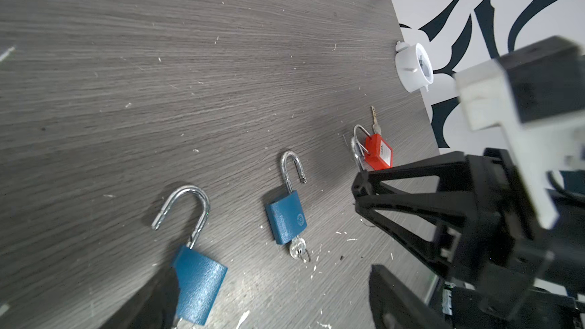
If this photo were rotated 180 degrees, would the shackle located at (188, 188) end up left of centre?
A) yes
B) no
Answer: B) no
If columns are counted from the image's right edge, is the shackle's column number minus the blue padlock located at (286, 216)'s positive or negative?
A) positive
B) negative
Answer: A) positive
